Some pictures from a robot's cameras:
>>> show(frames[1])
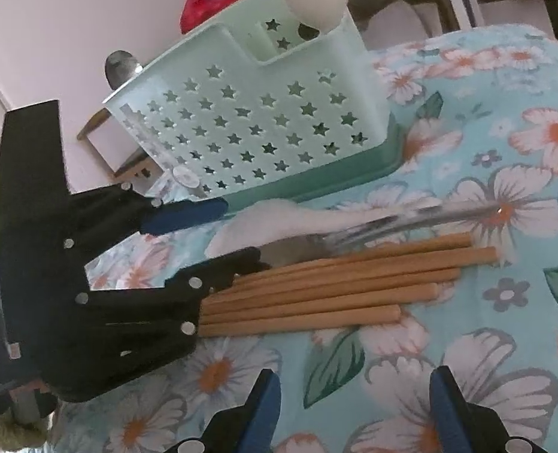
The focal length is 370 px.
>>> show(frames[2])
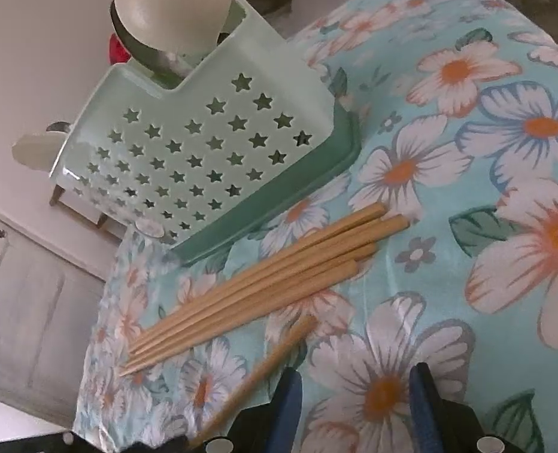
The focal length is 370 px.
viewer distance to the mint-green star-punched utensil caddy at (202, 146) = 0.205 metres
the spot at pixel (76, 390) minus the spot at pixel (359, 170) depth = 1.406 metres
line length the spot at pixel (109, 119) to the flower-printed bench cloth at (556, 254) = 0.218 metres
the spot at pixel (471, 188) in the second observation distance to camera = 0.133 metres
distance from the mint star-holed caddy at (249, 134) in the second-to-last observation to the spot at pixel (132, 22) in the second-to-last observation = 2.172 metres
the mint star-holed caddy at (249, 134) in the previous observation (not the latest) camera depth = 0.237 metres
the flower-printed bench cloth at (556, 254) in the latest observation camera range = 0.093 metres
